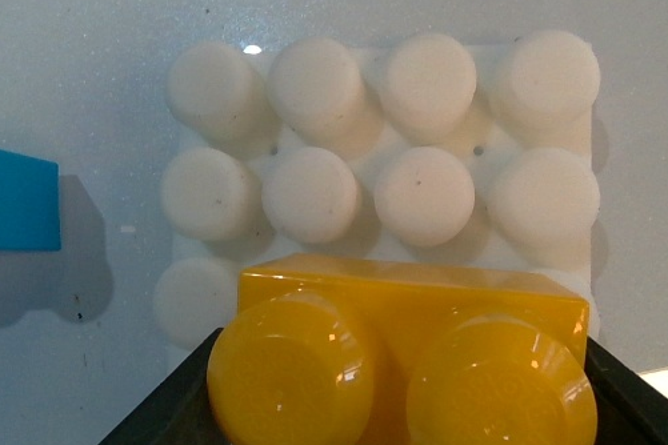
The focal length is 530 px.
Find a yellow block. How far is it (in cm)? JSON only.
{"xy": [446, 364], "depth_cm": 7.5}
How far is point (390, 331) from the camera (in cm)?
8.9
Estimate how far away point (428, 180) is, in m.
0.138
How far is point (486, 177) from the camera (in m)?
0.149
